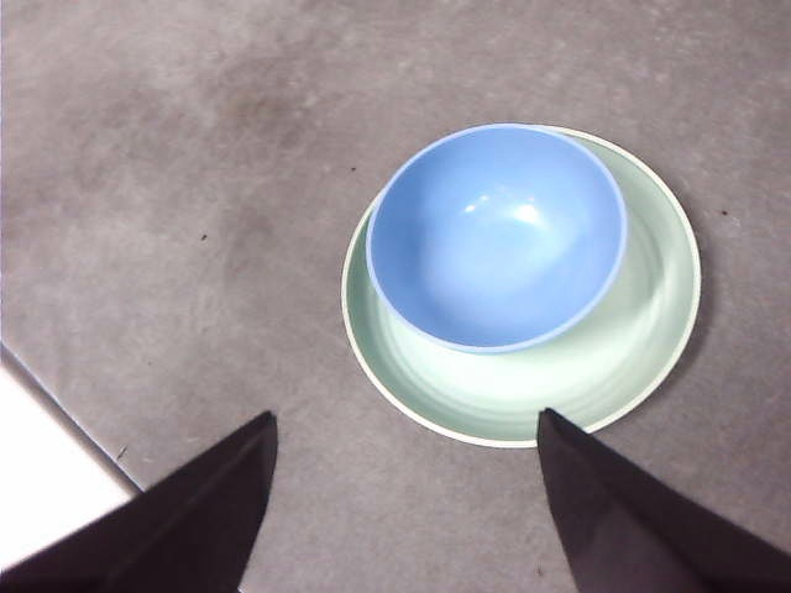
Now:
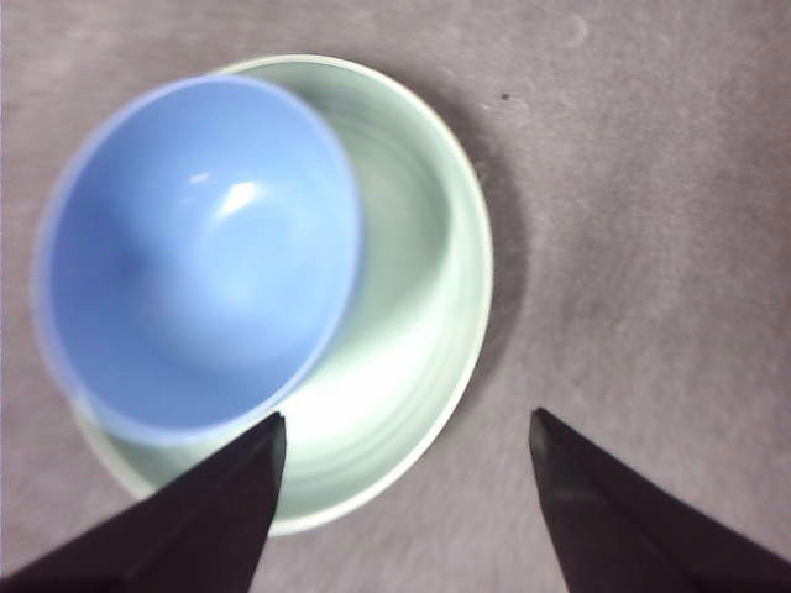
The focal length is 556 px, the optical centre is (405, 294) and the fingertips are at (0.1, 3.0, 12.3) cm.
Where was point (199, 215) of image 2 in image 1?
[479, 215]
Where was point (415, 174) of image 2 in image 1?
[639, 239]
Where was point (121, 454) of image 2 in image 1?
[354, 327]
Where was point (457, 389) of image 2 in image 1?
[635, 399]
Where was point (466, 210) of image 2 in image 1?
[680, 276]
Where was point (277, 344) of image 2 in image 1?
[499, 320]
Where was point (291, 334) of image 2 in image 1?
[511, 318]
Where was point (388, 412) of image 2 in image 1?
[567, 398]
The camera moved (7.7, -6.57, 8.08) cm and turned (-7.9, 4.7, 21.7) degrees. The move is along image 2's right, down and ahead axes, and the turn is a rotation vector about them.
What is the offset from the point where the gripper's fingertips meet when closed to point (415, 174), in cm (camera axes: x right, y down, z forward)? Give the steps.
Match in image 1: (639, 239)
Lens distortion: small
Corrected for the turn = (639, 239) rotated by (7.9, -4.7, -21.7) degrees = (544, 89)
Disparity in x = 544 - 415 = 129 px
Pixels from centre = 544 - 405 = 139 px
Depth = (focal length * move right - pixels from centre * move ahead) / disparity = (556 * 7.7 - 139 * 8.08) / 129 = (4281.2 - 1123.12) / 129 = 3158.08 / 129 = 24.5 cm
Right of the camera = (x - centre x) * depth / focal length = (415 - 405) * 24.5 / 556 = 0.4 cm
Down from the camera = (y - centre y) * depth / focal length = (174 - 294) * 24.5 / 556 = -5.3 cm
From the fingertips = (right, down, depth) - fingertips = (0.4, -5.3, 24.5) - (0.1, 3.0, 12.3) = (0.3, -8.3, 12.2) cm
Would the fingertips close on that exact spot? no
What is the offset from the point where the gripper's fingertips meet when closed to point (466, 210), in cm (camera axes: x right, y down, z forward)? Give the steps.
Match in image 1: (680, 276)
Lens distortion: small
Corrected for the turn = (680, 276) rotated by (7.9, -4.7, -21.7) degrees = (593, 110)
Disparity in x = 593 - 466 = 127 px
Pixels from centre = 593 - 405 = 188 px
Depth = (focal length * move right - pixels from centre * move ahead) / disparity = (556 * 7.7 - 188 * 8.08) / 127 = (4281.2 - 1519.04) / 127 = 2762.16 / 127 = 21.7 cm
Right of the camera = (x - centre x) * depth / focal length = (466 - 405) * 21.7 / 556 = 2.4 cm
Down from the camera = (y - centre y) * depth / focal length = (210 - 294) * 21.7 / 556 = -3.3 cm
From the fingertips = (right, down, depth) - fingertips = (2.4, -3.3, 21.7) - (0.1, 3.0, 12.3) = (2.3, -6.3, 9.4) cm
Would the fingertips close on that exact spot? no
